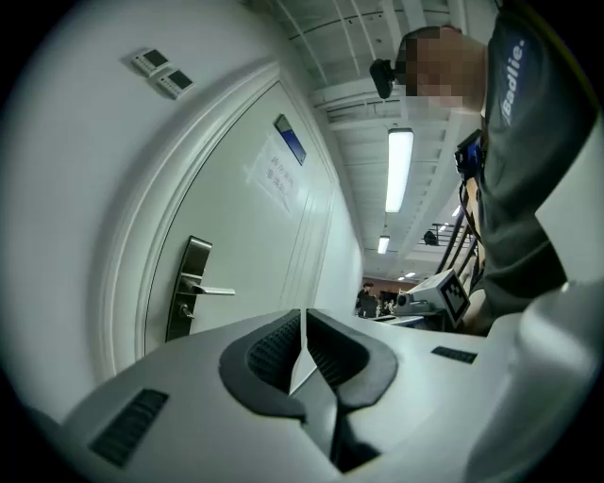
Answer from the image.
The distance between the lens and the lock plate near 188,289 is 0.320 m.
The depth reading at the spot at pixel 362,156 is 1.460 m.
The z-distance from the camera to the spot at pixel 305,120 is 0.772 m.
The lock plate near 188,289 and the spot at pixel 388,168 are 1.633 m apart.
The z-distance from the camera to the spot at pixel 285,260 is 0.739 m.
